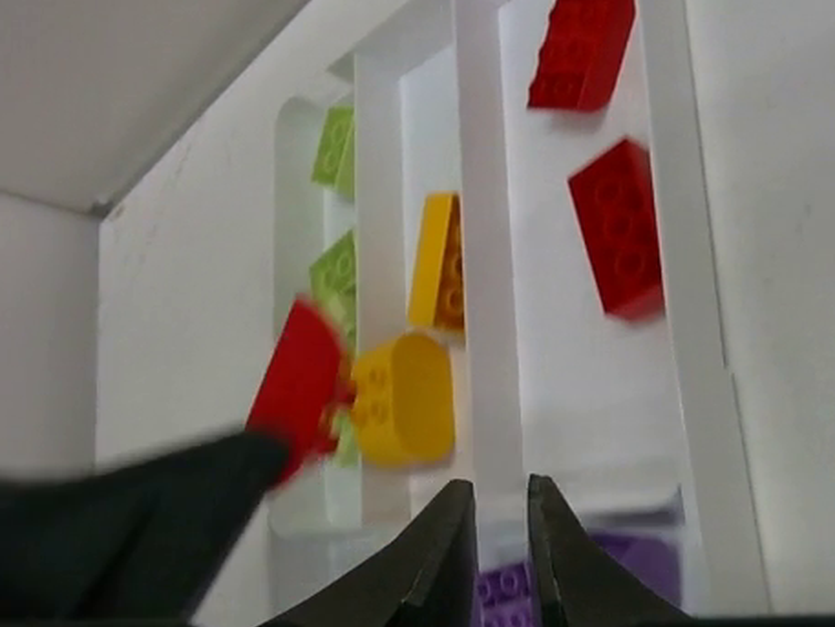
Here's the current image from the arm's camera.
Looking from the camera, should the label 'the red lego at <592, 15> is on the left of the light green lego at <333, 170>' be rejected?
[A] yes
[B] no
A
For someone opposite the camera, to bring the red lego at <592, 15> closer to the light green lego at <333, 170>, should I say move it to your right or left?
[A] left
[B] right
B
